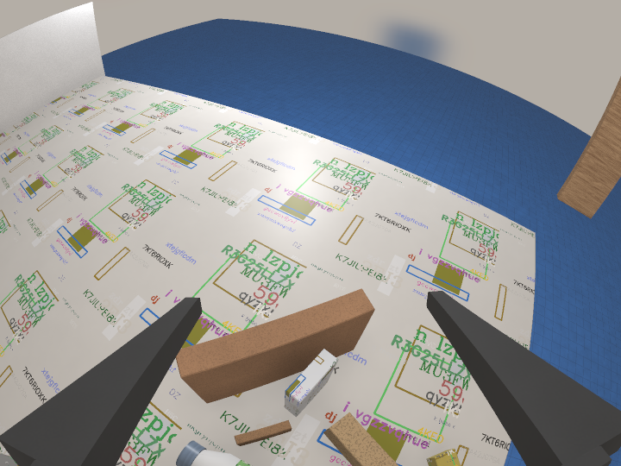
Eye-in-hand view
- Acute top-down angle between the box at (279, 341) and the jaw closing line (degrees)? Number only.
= 24
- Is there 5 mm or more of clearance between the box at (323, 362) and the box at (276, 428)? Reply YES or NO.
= YES
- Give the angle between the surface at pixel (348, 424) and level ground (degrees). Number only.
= 0
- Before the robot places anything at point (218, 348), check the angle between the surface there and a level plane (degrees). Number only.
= 0
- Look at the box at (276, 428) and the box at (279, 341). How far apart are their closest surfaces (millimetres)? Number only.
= 43
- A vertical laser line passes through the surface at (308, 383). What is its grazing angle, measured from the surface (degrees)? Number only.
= 89
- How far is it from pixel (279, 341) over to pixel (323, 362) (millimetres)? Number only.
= 43
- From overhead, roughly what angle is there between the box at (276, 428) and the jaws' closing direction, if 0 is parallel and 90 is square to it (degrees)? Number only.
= 21
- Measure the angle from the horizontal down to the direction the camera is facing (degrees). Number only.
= 47
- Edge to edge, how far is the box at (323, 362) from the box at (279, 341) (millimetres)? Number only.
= 8
